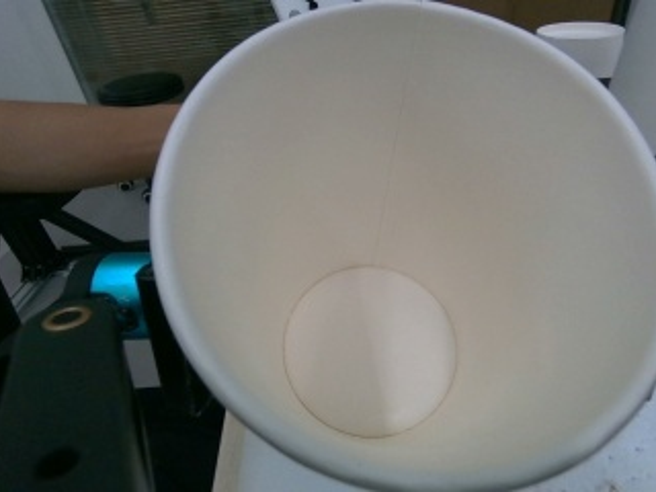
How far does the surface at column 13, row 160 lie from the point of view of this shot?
About 0.381 m.
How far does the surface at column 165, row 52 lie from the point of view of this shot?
About 2.683 m.
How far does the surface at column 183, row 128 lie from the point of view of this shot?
About 0.069 m.
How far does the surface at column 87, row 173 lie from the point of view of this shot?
About 0.393 m.
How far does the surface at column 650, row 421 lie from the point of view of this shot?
About 0.215 m.
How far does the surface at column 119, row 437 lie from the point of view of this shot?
About 0.052 m.
